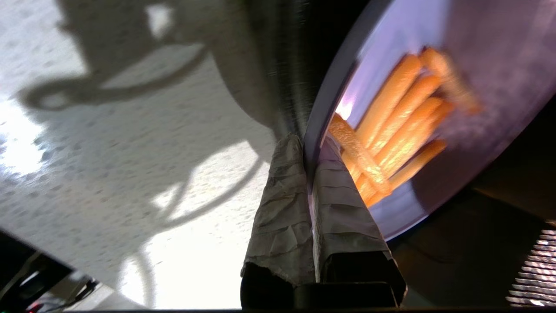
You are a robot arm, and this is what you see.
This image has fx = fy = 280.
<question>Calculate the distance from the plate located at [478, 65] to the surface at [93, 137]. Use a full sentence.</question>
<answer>The segment joining the plate located at [478, 65] and the surface at [93, 137] has a length of 22.5 centimeters.</answer>
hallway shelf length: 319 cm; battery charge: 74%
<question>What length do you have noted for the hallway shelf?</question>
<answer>The hallway shelf is noted as 319 cm long.</answer>
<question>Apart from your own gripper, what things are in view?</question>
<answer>Purple dish, orange carrot-like sticks, speckled surface, shadows</answer>
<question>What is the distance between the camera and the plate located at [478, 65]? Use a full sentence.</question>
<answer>The image puts the plate located at [478, 65] at a depth of 17.3 centimeters.</answer>
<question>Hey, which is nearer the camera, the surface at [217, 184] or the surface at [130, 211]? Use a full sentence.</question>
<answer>The nearer to the camera, of the surface at [217, 184] and the surface at [130, 211], is the surface at [130, 211].</answer>
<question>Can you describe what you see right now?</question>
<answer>My two tape-wrapped gripper fingers are at the rim of a pale purple dish holding orange, carrot-like sticks, beside a speckled light surface with shadows on it.</answer>
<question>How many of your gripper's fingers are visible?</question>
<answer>Two of my gripper's fingers are visible.</answer>
